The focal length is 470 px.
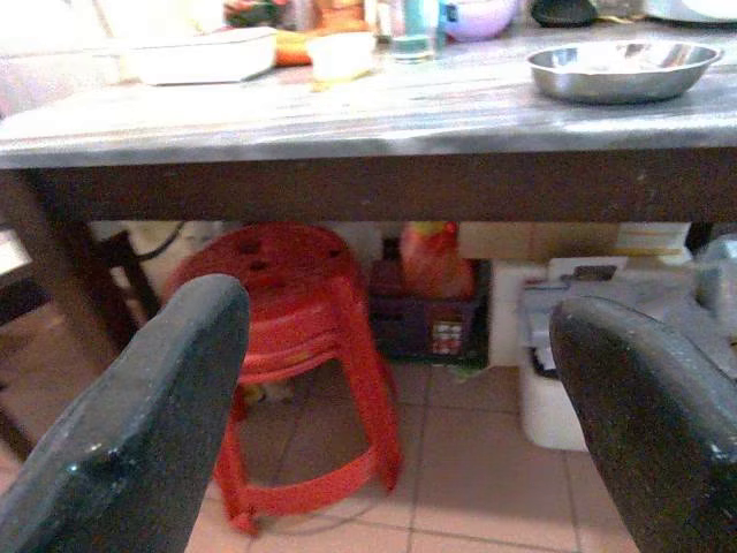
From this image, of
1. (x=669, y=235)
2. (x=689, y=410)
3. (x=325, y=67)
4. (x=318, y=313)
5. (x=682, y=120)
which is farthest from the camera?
(x=669, y=235)

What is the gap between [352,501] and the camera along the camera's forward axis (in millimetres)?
874

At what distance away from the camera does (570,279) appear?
0.900 meters

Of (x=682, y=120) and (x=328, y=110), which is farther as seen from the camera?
(x=328, y=110)

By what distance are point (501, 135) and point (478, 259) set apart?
660mm

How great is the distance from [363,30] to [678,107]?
0.624 m

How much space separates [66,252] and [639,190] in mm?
631

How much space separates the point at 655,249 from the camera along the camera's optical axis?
92.7cm

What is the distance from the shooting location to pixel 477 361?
1.114m

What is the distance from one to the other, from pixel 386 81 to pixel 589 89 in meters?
0.259

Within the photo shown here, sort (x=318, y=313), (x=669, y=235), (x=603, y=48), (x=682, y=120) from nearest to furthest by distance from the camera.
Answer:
1. (x=682, y=120)
2. (x=603, y=48)
3. (x=318, y=313)
4. (x=669, y=235)

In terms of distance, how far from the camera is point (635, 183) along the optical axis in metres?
0.371

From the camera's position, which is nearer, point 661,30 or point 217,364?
point 217,364

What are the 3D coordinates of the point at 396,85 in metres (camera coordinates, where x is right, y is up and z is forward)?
(0.028, 0.215, 0.532)

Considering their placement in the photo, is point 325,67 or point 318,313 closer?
point 325,67

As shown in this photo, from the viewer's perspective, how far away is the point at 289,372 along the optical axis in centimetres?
65.4

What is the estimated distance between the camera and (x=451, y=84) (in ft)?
1.665

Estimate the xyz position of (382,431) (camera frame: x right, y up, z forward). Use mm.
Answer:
(19, -273, 804)

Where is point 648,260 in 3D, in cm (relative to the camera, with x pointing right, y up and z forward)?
(54.5, 2.5, 91.2)

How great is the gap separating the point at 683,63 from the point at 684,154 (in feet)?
0.410

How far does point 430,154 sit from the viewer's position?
38.2 cm

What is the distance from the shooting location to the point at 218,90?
0.631 metres

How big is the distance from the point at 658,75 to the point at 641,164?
0.217 ft
